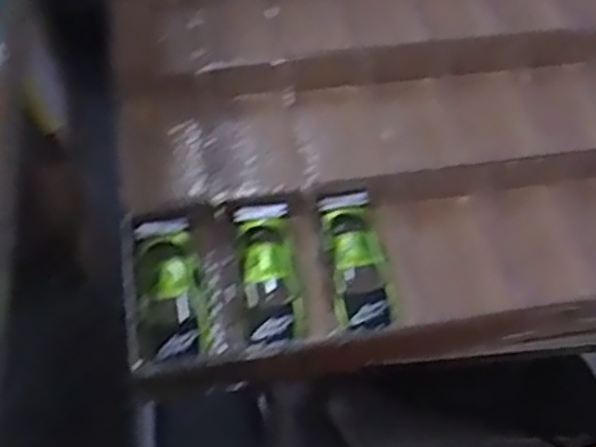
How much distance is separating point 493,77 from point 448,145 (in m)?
0.09

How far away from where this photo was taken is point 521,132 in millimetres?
794

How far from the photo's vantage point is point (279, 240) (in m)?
0.68

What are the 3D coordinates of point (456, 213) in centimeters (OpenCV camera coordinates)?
(14.8, -1.0, 71.1)

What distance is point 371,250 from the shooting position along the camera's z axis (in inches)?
26.71

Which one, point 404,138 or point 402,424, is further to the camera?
point 402,424

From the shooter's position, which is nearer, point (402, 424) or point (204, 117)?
point (204, 117)

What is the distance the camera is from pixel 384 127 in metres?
0.78

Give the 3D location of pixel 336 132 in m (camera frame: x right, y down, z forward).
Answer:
(0.041, -0.091, 0.786)

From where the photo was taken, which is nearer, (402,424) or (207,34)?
(207,34)

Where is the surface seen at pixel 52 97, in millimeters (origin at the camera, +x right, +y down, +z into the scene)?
(-310, -159, 1022)

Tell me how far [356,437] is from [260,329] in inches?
14.65

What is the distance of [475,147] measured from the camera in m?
0.78

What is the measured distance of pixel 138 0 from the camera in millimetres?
841

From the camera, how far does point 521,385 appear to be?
3.105ft

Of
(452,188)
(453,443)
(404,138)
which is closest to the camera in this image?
(452,188)

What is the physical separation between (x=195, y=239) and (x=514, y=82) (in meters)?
0.37

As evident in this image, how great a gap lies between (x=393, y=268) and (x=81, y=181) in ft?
1.77

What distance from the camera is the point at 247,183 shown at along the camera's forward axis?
78.2 cm

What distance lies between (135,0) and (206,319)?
38.1 centimetres

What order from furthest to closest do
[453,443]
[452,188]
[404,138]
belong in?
[453,443] > [404,138] > [452,188]

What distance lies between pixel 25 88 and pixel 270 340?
525 millimetres

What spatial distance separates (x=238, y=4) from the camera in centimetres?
82.3
